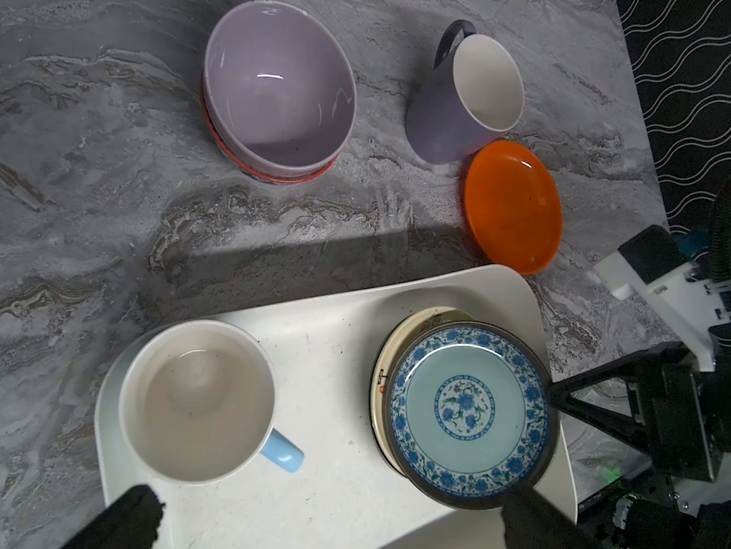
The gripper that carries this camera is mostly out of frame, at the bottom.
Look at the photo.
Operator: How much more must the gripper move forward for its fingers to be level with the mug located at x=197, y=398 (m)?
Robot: 0.165 m.
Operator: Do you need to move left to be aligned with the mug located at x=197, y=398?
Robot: Yes.
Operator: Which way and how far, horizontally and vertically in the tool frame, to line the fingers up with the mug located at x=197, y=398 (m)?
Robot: Left: 0.103 m, down: 0.109 m.
